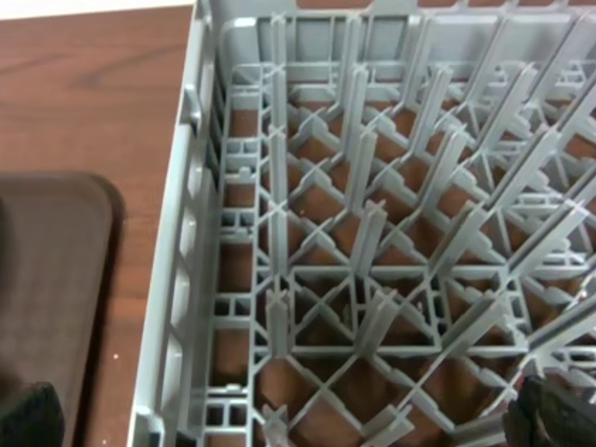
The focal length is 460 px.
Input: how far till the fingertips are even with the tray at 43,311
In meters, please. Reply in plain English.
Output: That'd be 0.194 m.
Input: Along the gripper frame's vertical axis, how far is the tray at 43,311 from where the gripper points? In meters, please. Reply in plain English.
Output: Move 0.095 m down.
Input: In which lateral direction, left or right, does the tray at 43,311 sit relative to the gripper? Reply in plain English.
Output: Pretty sure it's left.
